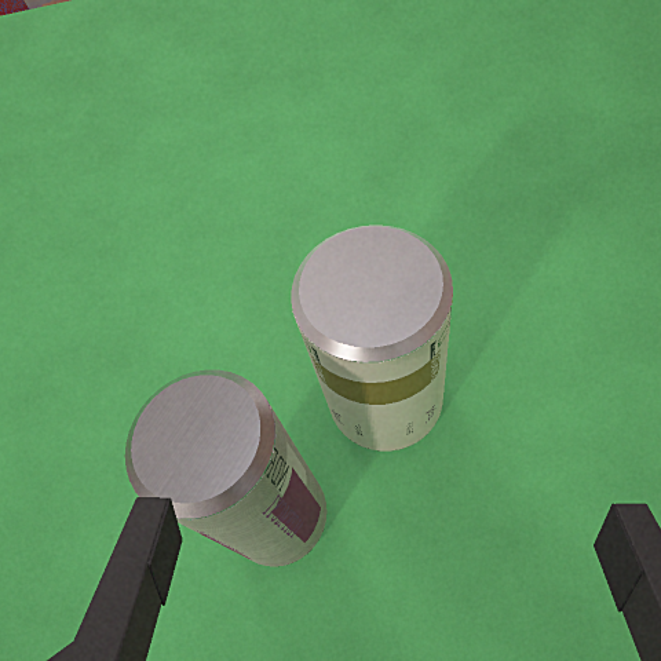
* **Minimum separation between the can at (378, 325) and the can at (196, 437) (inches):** 1.1
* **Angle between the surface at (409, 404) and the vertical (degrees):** 0
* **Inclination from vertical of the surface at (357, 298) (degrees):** 90
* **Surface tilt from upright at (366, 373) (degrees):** 0
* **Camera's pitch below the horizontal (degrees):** 60
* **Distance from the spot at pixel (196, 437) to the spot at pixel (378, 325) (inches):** 3.1
